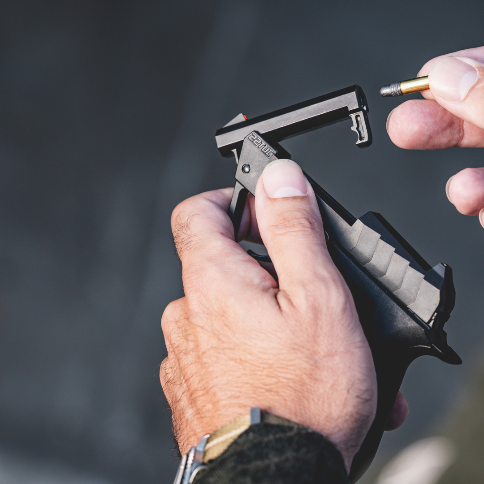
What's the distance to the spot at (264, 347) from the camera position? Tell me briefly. Roughly 0.185 m.
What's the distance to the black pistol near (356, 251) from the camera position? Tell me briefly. Roughly 0.214 m.
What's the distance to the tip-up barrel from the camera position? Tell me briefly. Roughly 0.225 m.
